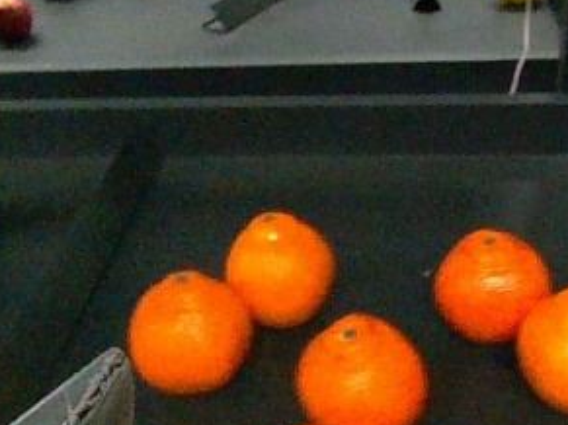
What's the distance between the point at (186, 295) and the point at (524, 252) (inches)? About 10.8 in.
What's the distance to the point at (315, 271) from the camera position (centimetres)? About 66.2 cm.
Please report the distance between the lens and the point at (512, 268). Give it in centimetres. About 60.9 cm.
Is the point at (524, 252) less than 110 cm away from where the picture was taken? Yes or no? Yes.
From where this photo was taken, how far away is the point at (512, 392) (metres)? About 0.591 m.
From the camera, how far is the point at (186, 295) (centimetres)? About 62.0 cm.
